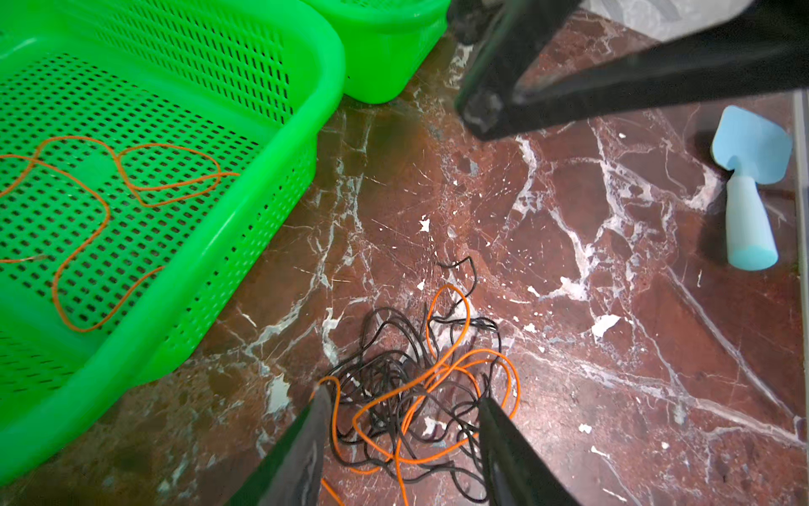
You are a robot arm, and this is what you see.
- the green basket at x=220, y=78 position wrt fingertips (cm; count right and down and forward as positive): -15.0, -10.3, +21.3
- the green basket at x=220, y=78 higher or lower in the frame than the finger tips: higher
